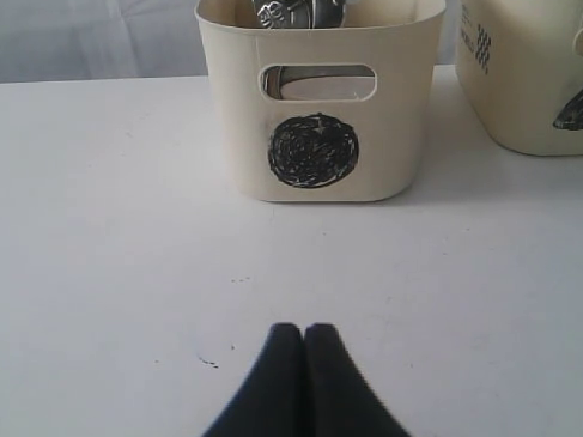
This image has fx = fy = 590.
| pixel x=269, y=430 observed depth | 7.9cm |
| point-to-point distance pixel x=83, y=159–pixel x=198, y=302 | 23.9cm |
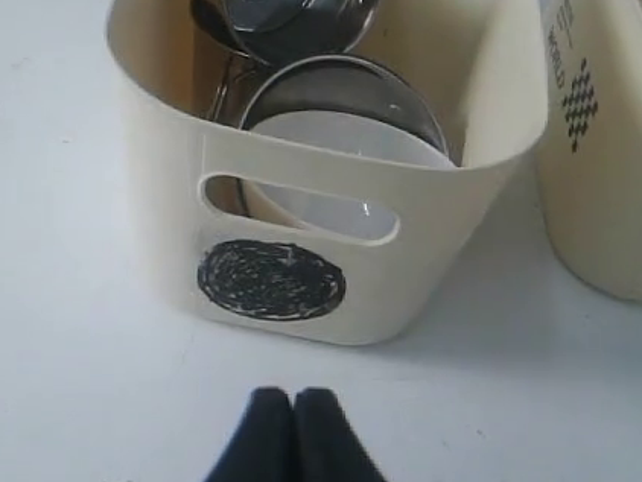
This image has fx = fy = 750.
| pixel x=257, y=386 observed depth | 36.2cm |
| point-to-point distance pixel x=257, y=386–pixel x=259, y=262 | 7.2cm |
